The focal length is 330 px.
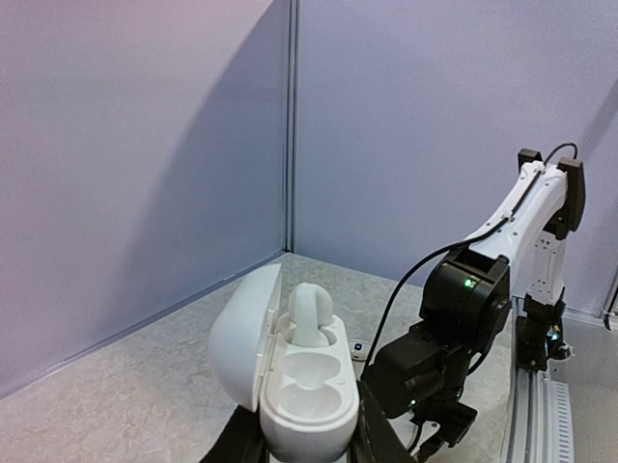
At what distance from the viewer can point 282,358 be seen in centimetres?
8.5

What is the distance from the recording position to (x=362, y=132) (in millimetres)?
897

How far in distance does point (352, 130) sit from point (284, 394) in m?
0.91

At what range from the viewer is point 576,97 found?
559 millimetres

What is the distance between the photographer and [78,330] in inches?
20.69

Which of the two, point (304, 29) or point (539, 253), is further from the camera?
point (304, 29)

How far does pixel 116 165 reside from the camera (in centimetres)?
55.8

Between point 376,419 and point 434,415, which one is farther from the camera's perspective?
point 434,415

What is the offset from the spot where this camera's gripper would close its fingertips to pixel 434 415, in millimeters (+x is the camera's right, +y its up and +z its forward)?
(142, -158, 213)

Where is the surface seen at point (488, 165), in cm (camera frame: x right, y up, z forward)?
(45.7, 15.4, 73.1)

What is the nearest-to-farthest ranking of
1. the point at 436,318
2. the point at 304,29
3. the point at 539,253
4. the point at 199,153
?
the point at 436,318, the point at 539,253, the point at 199,153, the point at 304,29

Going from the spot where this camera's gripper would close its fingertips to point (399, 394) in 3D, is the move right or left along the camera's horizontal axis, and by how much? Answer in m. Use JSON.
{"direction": "right", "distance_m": 0.079}

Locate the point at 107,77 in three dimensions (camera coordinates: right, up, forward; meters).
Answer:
(-0.373, 0.280, 0.494)

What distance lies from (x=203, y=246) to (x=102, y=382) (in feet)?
1.39

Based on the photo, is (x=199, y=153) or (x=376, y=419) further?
(x=199, y=153)

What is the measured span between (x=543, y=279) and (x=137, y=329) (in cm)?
81.3

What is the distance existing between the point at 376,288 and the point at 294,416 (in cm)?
80.9

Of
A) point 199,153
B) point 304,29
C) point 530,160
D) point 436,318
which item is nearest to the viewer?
point 436,318

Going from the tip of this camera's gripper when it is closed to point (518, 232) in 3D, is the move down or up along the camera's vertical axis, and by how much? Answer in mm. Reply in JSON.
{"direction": "up", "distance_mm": 46}

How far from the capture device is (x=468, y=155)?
0.75m

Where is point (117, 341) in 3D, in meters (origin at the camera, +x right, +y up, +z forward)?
(-0.389, -0.237, 0.570)

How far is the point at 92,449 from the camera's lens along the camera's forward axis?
324 millimetres

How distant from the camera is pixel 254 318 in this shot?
0.08m

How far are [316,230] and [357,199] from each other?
18.7 cm

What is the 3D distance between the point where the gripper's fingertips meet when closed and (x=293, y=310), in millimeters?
28

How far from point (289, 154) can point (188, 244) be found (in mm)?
451

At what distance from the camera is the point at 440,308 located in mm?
290
